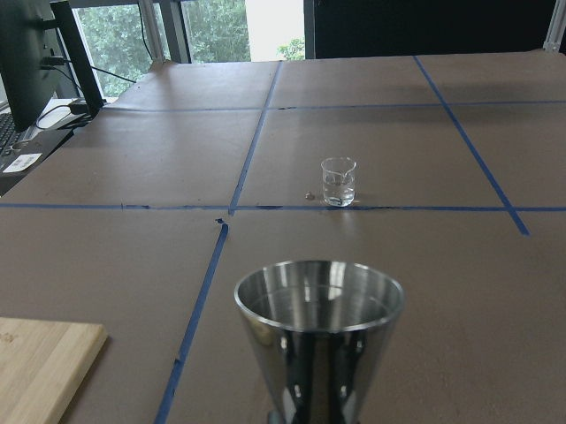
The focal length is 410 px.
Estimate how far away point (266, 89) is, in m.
1.063
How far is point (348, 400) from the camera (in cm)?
24.2
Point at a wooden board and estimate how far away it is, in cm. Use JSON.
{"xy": [48, 357], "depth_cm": 39.6}
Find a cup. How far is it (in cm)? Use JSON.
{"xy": [342, 187], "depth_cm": 59.8}
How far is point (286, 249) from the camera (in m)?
0.536
